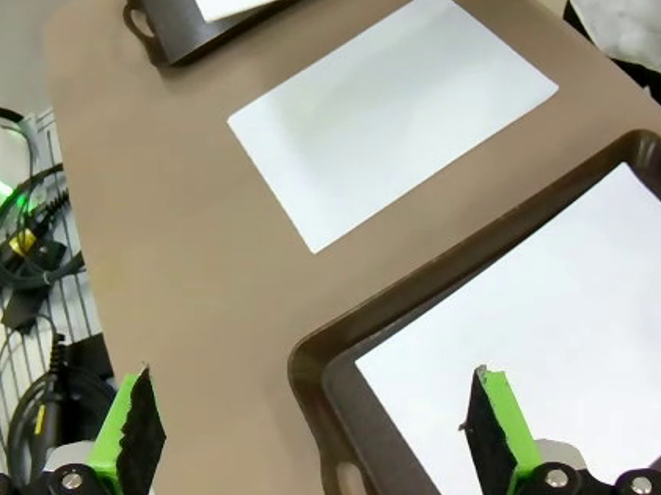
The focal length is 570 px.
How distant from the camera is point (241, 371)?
1.611 ft

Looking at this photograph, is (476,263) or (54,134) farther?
(54,134)

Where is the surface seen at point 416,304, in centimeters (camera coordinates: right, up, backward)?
(7.1, -4.7, -46.5)

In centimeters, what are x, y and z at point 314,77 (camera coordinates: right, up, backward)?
(-1.7, 19.0, -61.9)

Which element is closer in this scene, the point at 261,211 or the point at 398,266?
the point at 398,266

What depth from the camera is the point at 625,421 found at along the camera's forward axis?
1.239 ft

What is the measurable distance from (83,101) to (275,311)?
0.45 meters

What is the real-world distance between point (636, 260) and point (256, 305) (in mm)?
337

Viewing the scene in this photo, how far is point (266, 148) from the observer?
0.59m

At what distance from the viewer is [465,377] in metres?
0.43

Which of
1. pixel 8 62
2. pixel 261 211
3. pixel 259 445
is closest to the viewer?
pixel 259 445

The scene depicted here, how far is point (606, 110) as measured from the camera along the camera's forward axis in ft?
1.64

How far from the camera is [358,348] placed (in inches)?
18.31

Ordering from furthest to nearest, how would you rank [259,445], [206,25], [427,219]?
[206,25], [427,219], [259,445]

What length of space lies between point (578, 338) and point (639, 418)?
8.2 cm

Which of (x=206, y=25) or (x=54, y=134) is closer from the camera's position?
(x=206, y=25)

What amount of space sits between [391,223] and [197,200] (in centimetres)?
21.3

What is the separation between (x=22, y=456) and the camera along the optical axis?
0.65m

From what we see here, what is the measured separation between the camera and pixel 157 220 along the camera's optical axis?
0.59 meters

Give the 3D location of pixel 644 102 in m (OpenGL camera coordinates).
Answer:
(0.314, 0.139, -0.492)

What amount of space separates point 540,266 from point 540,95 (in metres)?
0.19

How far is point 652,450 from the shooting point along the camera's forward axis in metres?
0.36

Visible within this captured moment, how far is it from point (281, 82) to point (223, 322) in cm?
28.6
